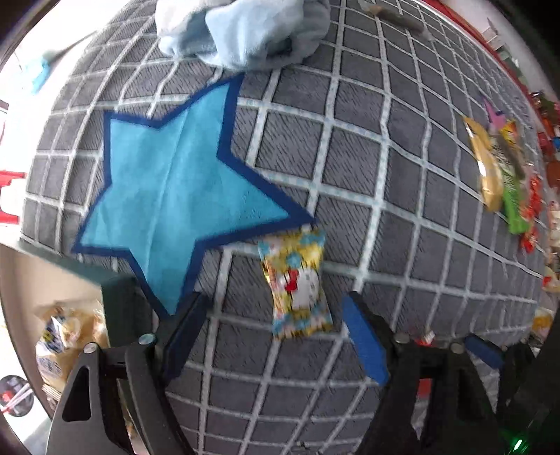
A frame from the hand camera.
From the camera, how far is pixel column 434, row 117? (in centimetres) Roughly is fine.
15 centimetres

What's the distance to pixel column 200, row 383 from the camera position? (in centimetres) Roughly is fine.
16 centimetres

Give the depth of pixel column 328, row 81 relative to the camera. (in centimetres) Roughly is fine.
15 centimetres

